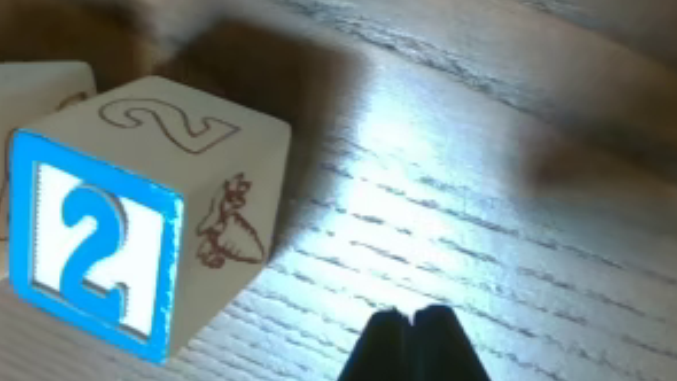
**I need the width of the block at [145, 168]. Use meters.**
approximately 0.04 m

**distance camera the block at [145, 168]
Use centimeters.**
approximately 10 cm

